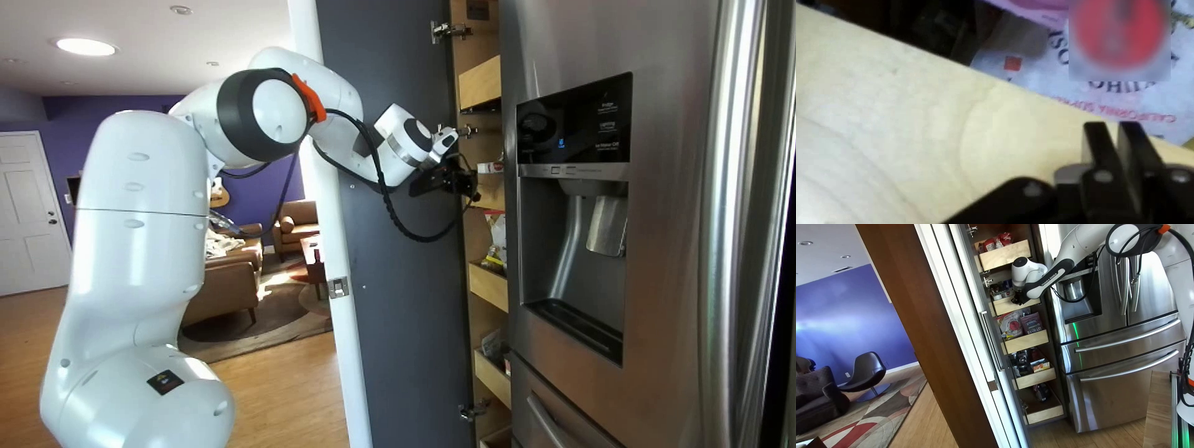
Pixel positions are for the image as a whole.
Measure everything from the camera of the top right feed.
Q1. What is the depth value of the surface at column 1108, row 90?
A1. about 39.2 centimeters

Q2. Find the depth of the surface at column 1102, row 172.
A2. about 12.9 centimeters

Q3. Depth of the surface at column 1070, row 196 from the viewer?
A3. about 12.7 centimeters

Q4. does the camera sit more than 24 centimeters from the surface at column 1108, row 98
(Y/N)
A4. Y

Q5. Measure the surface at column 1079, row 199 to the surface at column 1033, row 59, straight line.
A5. about 27.7 centimeters

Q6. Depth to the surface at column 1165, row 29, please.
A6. about 40.8 centimeters

